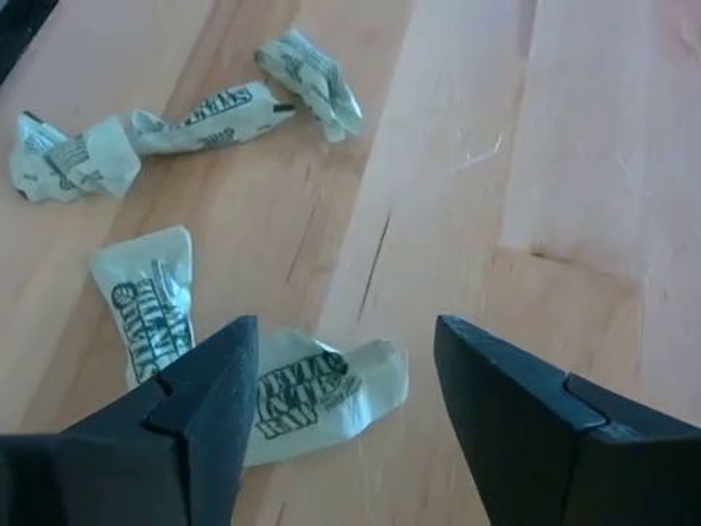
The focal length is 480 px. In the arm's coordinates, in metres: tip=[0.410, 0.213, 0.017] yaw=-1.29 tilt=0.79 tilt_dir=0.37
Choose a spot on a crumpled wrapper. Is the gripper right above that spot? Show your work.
Crumpled wrapper: pixel (314, 393)
Spot straight below the gripper: (358, 364)
Error right in the picture ≈ -0.012 m
Error up in the picture ≈ -0.009 m
Picture right, in the arm's axes = (cos(yaw), sin(yaw)) = (cos(-1.29), sin(-1.29)) = (0.277, -0.961)
Picture up, in the arm's axes = (-sin(yaw), cos(yaw)) = (0.961, 0.277)
Move = error right × picture right + error up × picture up = -0.012 × (0.277, -0.961) + (-0.009) × (0.961, 0.277) = (-0.012, 0.009) m
Target = tip + move = (0.410, 0.213) + (-0.012, 0.009) = (0.398, 0.222) m
Distance to move = √((-0.012)² + 0.009²) = 0.015 m
Lined up (within 0.02 m)? 0.015 < 0.02, so yes
